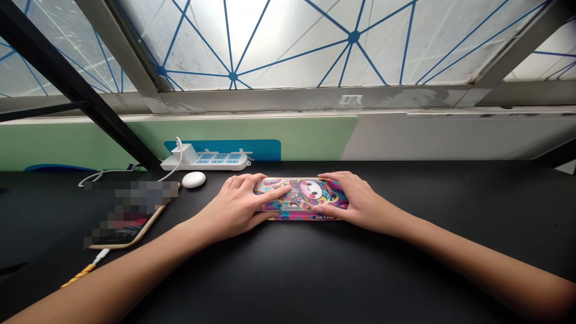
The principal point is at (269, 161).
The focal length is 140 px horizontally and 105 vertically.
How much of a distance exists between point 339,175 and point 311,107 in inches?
10.56

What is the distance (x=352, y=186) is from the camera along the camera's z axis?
236 millimetres

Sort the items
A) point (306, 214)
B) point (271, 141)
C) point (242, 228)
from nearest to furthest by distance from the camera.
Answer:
1. point (242, 228)
2. point (306, 214)
3. point (271, 141)

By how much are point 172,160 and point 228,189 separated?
25.6 centimetres

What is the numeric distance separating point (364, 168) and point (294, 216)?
0.321m

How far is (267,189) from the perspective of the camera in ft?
0.885

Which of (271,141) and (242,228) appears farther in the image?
(271,141)

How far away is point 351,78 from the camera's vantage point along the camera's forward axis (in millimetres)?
345

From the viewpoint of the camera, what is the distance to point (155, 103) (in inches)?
15.29

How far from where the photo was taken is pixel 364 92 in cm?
36.5

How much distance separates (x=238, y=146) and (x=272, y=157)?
112 millimetres

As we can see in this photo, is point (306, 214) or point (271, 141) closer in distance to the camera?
point (306, 214)

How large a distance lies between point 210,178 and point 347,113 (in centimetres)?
40.6

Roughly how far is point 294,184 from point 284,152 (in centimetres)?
18.0

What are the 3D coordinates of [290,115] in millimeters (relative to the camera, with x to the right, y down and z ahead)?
(54, -153, 359)

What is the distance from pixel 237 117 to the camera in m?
0.370

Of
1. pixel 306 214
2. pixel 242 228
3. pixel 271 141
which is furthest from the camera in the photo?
pixel 271 141

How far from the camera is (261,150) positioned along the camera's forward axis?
43.0cm

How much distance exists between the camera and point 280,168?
1.556ft

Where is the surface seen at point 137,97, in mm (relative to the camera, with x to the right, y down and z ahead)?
(-398, -256, 431)

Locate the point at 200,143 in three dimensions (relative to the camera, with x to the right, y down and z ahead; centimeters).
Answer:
(-20.4, -6.8, 41.9)

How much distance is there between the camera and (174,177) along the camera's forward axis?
0.402m
